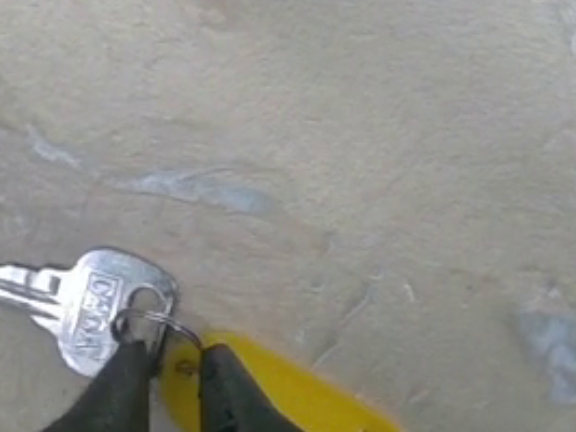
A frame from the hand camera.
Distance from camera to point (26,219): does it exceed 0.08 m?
yes
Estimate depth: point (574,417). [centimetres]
Approximately 15.3 cm.
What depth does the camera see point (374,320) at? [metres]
0.153 m.
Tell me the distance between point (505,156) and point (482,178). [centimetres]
About 0.5 cm apart.
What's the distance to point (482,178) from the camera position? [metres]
Roughly 0.149 m.
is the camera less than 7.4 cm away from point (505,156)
no
